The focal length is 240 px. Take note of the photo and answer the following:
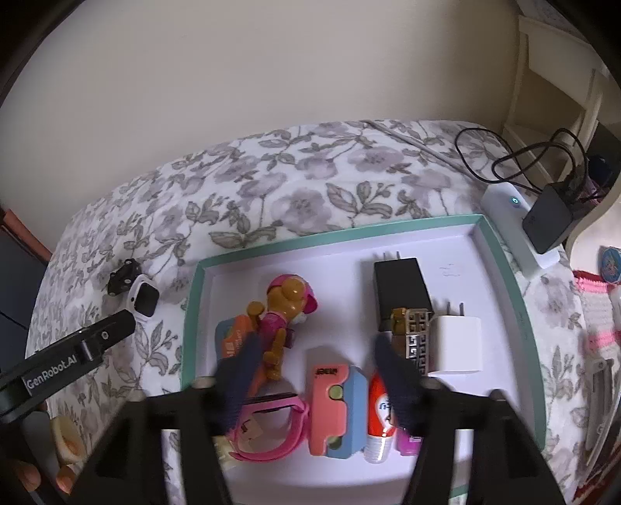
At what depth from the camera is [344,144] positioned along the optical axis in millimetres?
310

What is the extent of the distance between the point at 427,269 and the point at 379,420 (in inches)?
5.30

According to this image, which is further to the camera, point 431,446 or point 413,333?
point 413,333

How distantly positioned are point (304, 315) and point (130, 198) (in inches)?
19.02

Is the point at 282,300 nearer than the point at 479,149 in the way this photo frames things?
Yes

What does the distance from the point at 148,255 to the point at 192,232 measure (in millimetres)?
76

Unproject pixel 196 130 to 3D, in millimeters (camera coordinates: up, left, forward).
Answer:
(281, 231, 364)

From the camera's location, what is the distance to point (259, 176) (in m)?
0.31

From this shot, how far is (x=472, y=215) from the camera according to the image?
0.19m

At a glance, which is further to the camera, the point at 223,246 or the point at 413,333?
the point at 223,246

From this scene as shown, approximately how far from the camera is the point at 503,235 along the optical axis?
0.650 ft

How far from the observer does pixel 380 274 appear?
17.9 cm

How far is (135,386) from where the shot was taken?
0.20m

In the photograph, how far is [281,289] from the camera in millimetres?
176

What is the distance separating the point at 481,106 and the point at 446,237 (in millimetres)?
356

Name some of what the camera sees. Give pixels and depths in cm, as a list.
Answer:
- tray (249, 254): 21.7 cm

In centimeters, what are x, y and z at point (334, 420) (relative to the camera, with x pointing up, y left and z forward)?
(-9.9, -1.3, 13.9)

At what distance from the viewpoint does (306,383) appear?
174 mm
